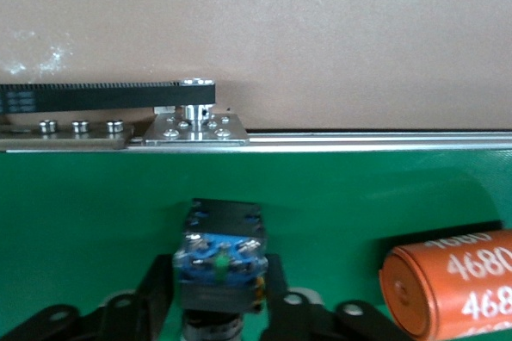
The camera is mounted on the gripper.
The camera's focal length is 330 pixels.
> Which direction and how far sideways to align the fingertips with the button located at (219, 260)?
Right 0.3 cm.
> What is the vertical displacement of the button located at (219, 260) from the gripper axis in the gripper's frame?
Up 2.0 cm.
